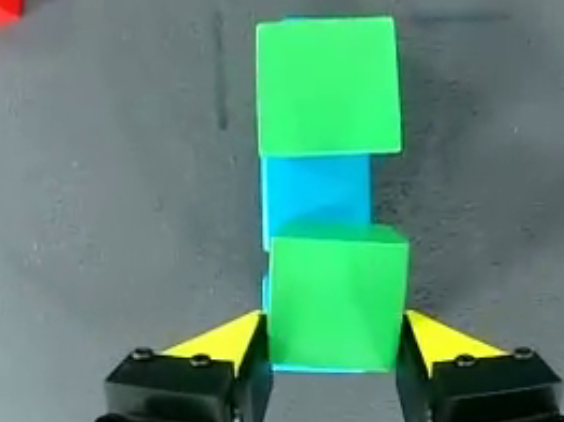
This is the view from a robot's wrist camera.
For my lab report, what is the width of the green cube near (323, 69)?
About 3.0 centimetres

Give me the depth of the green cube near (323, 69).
About 9.5 centimetres

